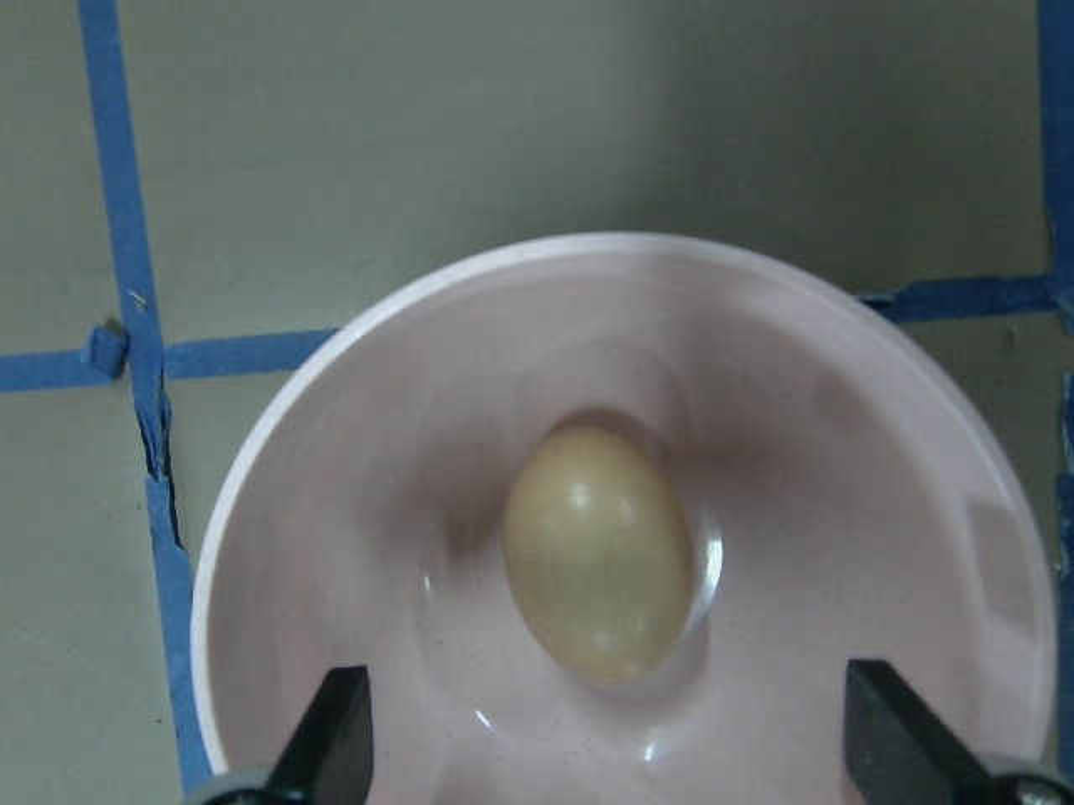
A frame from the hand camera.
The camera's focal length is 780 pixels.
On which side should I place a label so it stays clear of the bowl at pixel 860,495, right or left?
left
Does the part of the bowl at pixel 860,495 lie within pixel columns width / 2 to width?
yes
